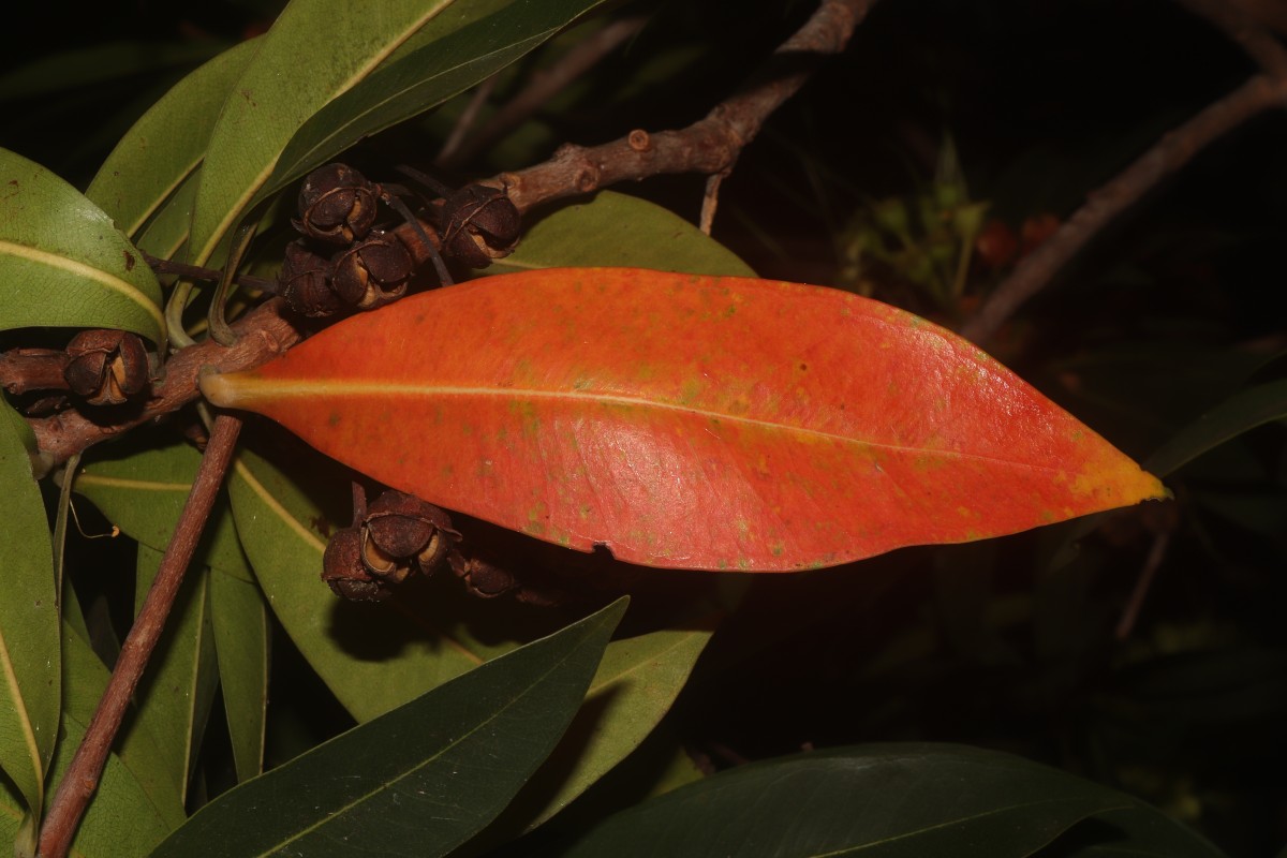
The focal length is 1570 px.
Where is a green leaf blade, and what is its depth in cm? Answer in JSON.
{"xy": [620, 239], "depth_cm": 18.0}
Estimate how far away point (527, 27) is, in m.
0.145
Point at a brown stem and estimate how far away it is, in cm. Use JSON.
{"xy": [175, 381], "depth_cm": 16.6}
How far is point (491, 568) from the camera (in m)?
0.162
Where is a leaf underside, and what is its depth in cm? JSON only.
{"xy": [691, 417], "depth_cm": 14.4}
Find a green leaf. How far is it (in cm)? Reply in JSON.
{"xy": [333, 623], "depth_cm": 17.4}
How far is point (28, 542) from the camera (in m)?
0.156
